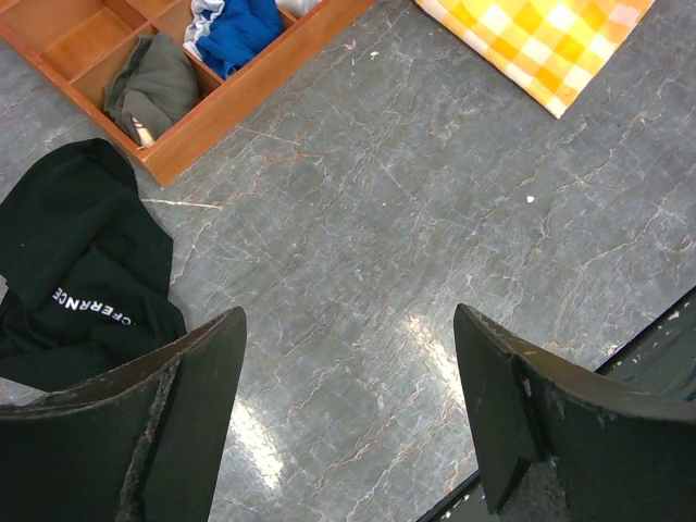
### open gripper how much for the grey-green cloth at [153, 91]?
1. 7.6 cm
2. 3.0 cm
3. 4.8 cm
1

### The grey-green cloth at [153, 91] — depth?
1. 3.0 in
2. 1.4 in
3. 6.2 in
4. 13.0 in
4

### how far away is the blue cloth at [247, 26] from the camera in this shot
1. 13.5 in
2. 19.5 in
1

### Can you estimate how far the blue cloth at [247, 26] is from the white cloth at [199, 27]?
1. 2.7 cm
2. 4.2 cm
2

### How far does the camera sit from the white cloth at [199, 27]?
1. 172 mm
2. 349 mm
2

